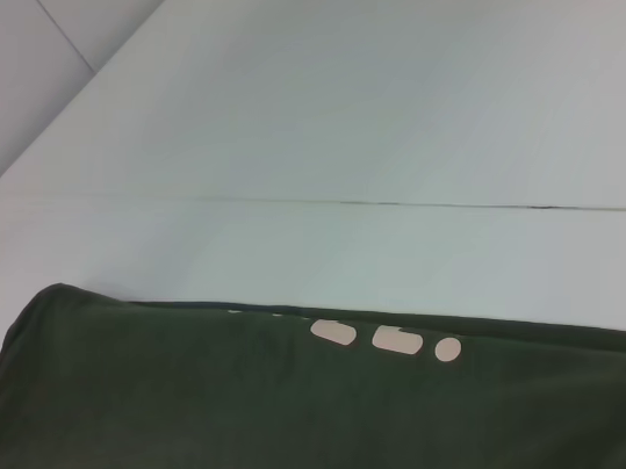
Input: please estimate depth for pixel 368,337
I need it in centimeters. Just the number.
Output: 37.3
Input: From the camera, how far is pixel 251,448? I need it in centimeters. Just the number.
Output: 35.5
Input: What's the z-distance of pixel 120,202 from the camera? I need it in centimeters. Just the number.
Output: 68.1
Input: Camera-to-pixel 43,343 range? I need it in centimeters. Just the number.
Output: 49.6
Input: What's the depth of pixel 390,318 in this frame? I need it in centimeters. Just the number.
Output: 39.3
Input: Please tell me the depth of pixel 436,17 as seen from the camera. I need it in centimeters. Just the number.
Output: 63.6
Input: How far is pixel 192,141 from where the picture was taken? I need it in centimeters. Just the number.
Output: 69.9
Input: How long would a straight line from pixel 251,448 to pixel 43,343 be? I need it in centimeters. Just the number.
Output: 21.4
